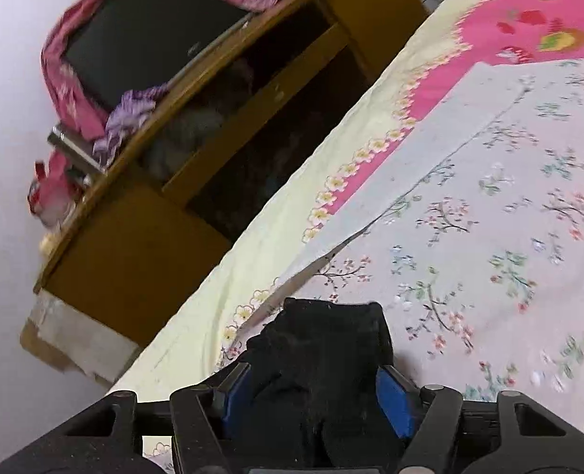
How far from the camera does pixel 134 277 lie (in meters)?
0.718

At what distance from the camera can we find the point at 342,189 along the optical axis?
0.339 m

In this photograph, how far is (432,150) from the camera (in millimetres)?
302

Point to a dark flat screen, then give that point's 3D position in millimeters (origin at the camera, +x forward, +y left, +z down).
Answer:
[147, 32], at (790, 400, -573)

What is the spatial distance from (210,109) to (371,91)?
1.249 feet

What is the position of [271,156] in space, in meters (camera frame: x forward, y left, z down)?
(0.802, 0.049, -0.188)

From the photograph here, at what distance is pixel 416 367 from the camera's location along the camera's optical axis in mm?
200

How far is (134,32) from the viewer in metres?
0.772

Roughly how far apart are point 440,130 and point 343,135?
12.1 centimetres

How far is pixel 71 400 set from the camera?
1086 mm

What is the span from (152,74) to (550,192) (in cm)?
93.4

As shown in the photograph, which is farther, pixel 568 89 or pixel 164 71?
pixel 164 71

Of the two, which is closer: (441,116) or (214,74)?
(441,116)

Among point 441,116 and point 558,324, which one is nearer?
point 558,324

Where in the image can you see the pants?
(327, 370)

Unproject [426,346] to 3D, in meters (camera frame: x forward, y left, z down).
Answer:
(0.205, -0.086, 0.069)

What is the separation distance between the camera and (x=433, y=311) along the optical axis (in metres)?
0.216

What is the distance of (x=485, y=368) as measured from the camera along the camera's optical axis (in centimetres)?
17.1

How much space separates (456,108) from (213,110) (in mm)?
515
